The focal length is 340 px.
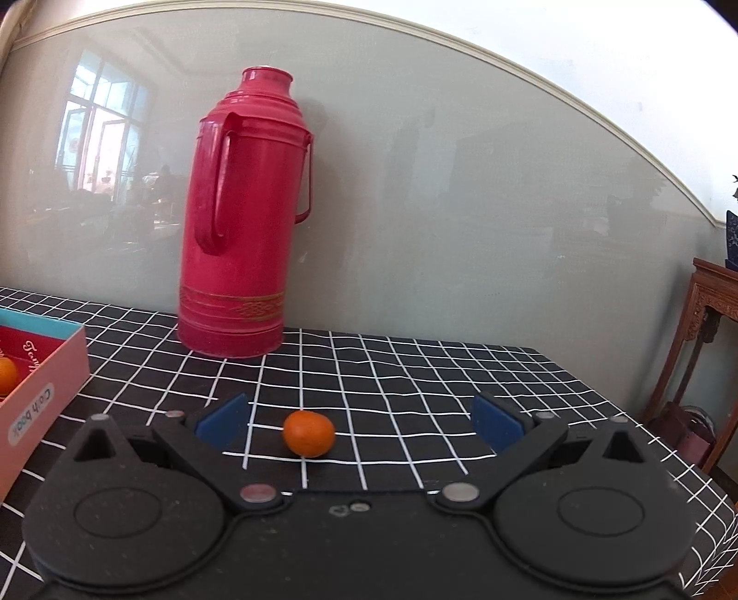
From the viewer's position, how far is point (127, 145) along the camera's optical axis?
1.331ft

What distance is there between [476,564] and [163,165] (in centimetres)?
57.2

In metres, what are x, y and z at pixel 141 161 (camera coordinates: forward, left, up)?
(0.420, 0.343, 0.240)

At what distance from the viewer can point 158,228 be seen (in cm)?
45.7

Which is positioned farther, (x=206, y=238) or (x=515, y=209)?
(x=515, y=209)

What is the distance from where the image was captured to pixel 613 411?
1.293 feet

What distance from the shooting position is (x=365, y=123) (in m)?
0.472

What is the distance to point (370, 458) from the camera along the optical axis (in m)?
0.272

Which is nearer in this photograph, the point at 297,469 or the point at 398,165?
the point at 297,469

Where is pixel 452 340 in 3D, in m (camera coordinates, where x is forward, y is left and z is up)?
(0.602, -0.166, -0.046)

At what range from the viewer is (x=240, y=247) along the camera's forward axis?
1.175 ft

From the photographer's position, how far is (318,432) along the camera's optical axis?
248mm

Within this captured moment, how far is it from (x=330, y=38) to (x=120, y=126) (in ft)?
1.205

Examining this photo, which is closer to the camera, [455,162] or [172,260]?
[172,260]

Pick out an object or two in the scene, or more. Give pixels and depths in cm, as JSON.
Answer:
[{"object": "black white-grid tablecloth", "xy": [415, 369], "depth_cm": 45.4}]

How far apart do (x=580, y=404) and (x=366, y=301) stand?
1.221ft

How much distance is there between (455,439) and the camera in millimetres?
314

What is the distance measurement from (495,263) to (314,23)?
0.524m
